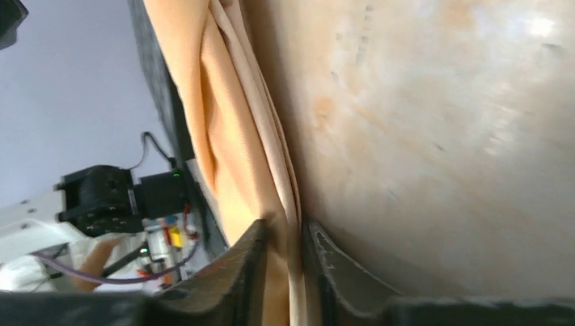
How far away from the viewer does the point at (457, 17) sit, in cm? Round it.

7

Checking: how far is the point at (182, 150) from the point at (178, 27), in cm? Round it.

27

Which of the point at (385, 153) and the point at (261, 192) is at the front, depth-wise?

point at (385, 153)

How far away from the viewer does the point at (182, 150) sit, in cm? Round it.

39

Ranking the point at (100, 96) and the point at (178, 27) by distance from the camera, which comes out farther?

point at (100, 96)

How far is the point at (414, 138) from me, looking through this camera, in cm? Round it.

8

